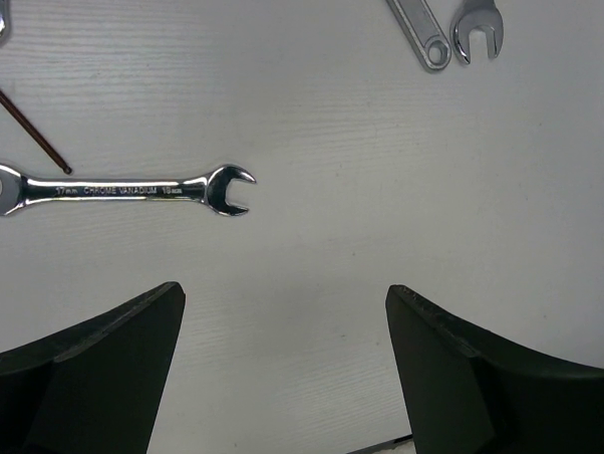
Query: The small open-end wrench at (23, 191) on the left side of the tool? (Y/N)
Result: Y.
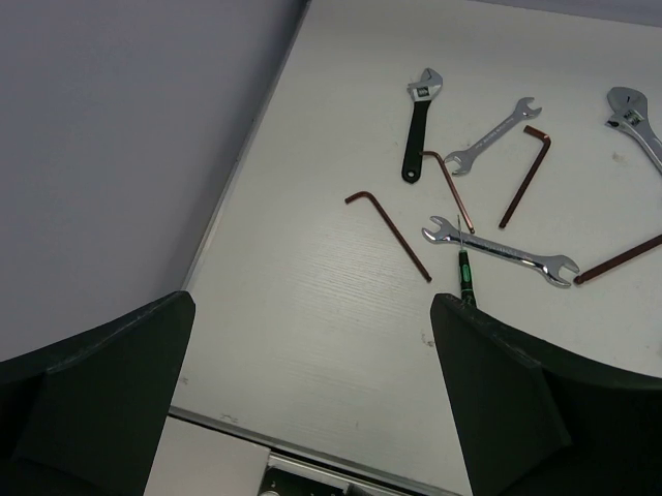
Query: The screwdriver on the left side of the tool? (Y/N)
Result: N.
